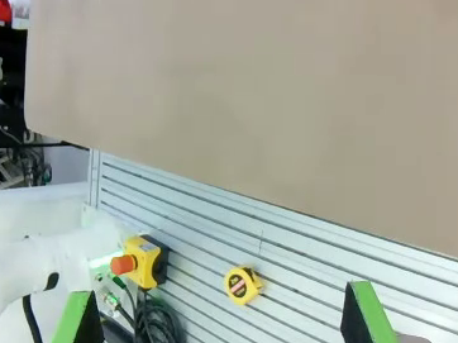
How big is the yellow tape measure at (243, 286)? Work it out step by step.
True size ~ 5.8 cm
Endpoints: (232, 269), (251, 299)
Apparent size = sqrt((251 - 232)**2 + (299 - 269)**2) = 36 px
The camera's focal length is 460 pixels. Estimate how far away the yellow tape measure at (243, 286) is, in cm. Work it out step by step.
Depth = focal length * true size / apparent size = 460 * 5.8 / 36 = 74.1 cm
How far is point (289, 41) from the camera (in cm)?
48.3
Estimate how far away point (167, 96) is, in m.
0.630
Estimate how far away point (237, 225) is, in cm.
74.7
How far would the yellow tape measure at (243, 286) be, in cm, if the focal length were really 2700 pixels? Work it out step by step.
Depth = focal length * true size / apparent size = 2700 * 5.8 / 36 = 435.0 cm
